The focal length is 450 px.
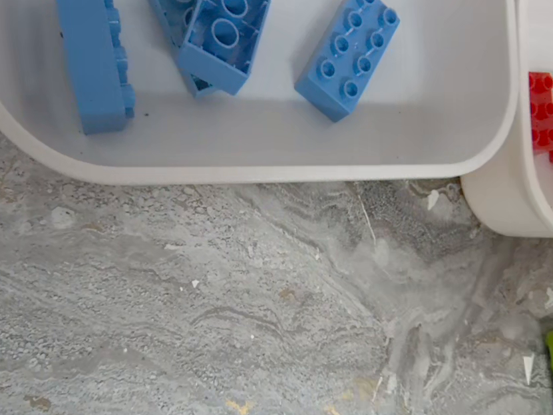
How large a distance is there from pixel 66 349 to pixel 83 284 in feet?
0.097

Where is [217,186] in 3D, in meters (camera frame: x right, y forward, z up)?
(-0.031, 0.240, 0.009)

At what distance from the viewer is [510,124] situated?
0.736 ft

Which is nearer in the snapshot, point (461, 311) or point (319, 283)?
point (319, 283)

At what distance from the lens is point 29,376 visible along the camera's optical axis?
0.662 feet

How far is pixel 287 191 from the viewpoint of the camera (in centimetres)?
25.3

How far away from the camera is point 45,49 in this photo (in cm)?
21.8

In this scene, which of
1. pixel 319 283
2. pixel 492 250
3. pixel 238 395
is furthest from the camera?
pixel 492 250

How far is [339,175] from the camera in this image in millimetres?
191

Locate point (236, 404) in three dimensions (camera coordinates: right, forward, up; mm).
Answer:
(-21, 230, -98)

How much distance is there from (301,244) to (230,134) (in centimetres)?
6.9

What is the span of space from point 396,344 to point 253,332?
0.091 metres

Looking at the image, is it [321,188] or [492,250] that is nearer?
[321,188]

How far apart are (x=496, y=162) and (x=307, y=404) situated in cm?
16.4

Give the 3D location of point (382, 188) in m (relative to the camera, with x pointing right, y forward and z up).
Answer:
(0.065, 0.273, 0.010)

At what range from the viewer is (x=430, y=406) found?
26.8 cm

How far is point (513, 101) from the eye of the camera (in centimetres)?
22.6

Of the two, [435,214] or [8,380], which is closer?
[8,380]

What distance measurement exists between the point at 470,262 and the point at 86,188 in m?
0.233

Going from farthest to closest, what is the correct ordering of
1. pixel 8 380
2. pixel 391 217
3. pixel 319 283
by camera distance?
pixel 391 217 > pixel 319 283 > pixel 8 380

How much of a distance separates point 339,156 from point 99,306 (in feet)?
0.483

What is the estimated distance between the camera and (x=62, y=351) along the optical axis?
0.680 feet

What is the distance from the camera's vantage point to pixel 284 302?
0.803 feet
